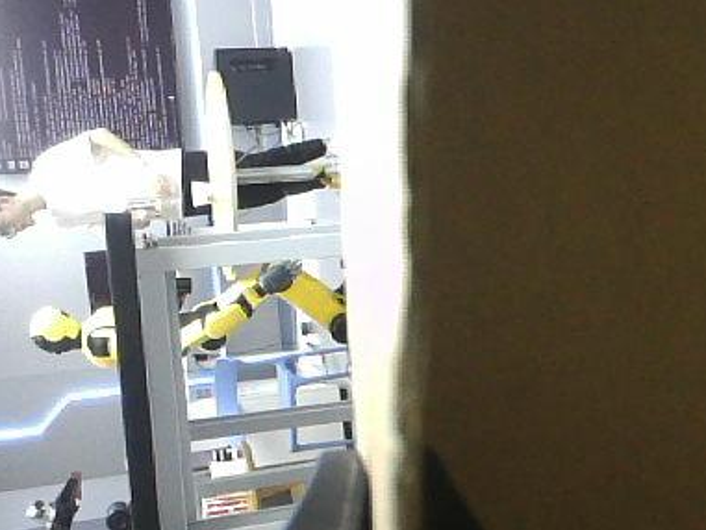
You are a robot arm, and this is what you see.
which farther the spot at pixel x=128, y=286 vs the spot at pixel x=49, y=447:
spot at pixel x=49, y=447
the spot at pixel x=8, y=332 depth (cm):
490
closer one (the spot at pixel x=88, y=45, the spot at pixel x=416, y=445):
spot at pixel x=416, y=445
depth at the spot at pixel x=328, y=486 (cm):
10
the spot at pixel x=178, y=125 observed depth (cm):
465
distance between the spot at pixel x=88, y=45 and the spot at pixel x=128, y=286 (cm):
335
